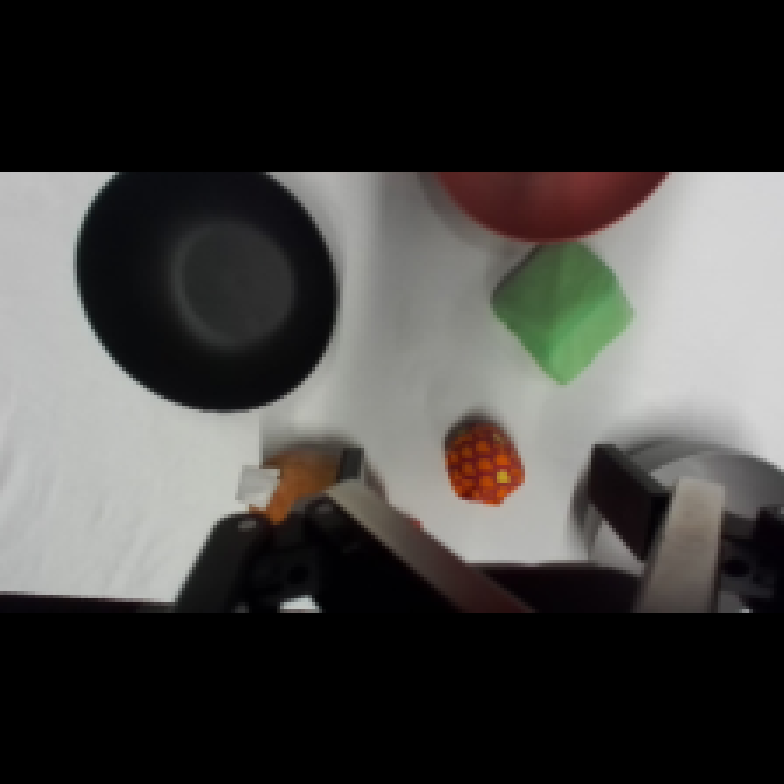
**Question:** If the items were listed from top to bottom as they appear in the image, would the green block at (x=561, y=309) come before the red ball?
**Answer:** yes

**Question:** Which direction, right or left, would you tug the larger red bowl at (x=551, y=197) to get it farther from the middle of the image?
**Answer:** right

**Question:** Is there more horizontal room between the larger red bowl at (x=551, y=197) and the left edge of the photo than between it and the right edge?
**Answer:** yes

